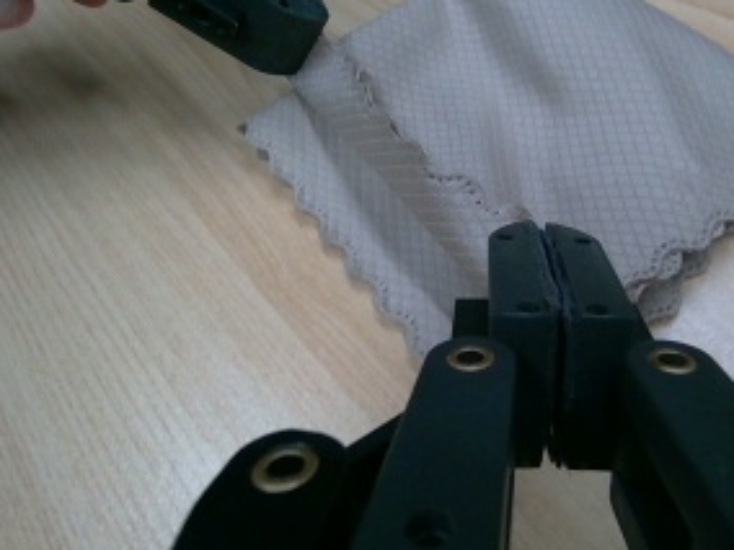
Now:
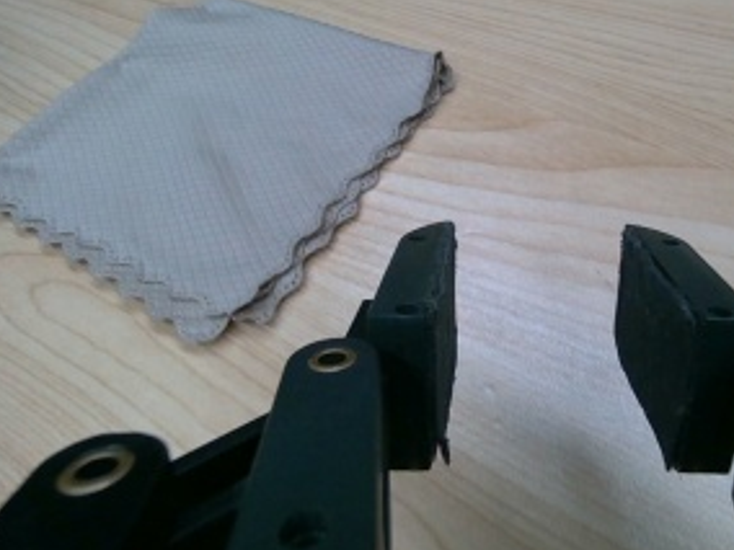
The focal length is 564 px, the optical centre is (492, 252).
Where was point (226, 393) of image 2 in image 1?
hidden
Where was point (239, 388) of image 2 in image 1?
hidden
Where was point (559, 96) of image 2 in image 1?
out of view
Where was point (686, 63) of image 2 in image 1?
out of view
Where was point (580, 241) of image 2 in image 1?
out of view
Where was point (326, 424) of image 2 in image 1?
on the gripper
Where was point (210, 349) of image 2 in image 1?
hidden
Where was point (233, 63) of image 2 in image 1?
out of view
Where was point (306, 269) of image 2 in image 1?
out of view
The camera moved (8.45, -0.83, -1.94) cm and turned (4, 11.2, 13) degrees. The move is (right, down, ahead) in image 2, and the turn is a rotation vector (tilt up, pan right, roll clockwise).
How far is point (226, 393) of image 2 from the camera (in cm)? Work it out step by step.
Match in image 1: hidden, so can't triangulate
Estimated depth ≈ 14.3 cm
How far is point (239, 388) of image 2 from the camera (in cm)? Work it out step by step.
Match in image 1: hidden, so can't triangulate
Estimated depth ≈ 14.4 cm
